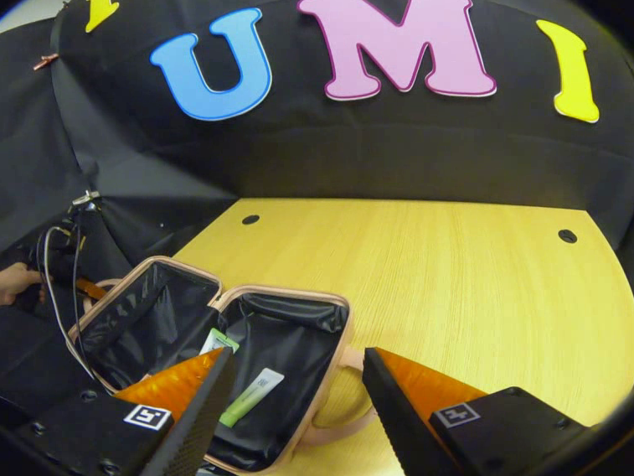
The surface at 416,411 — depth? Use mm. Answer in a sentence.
The surface at 416,411 appears at a camera distance of 78 millimetres.
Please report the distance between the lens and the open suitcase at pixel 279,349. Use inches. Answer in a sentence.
The z-distance from the camera to the open suitcase at pixel 279,349 is 14.9 inches.
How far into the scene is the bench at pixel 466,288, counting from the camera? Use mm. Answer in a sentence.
The bench at pixel 466,288 sits 439 millimetres from the camera.
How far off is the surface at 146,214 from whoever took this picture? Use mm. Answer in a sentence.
From where the picture was taken, the surface at 146,214 is about 719 millimetres away.
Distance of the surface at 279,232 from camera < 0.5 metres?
No
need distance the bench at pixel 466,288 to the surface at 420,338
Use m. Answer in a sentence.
Taking depth into account, the bench at pixel 466,288 and the surface at 420,338 are 0.149 metres apart.
